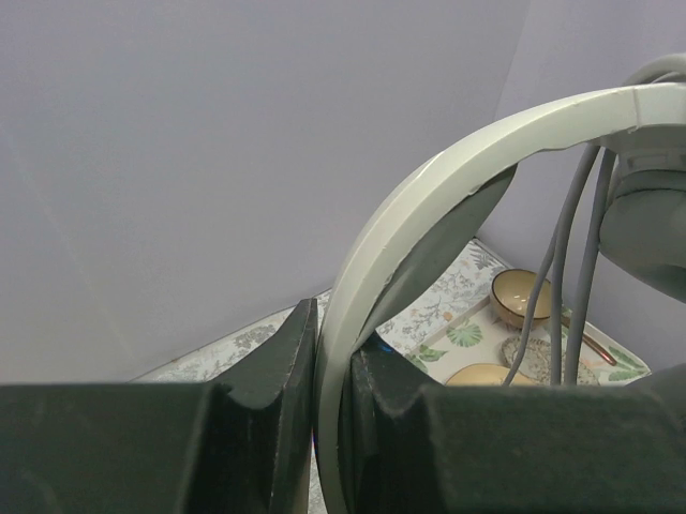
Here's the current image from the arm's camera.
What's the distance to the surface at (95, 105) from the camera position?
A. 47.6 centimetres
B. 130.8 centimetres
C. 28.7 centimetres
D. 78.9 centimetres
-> A.
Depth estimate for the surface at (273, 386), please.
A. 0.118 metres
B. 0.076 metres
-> B.
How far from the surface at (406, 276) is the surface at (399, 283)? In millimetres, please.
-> 3 millimetres.
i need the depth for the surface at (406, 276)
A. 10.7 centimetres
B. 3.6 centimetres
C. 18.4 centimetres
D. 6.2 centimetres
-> A.
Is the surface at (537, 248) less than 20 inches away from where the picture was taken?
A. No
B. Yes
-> A.
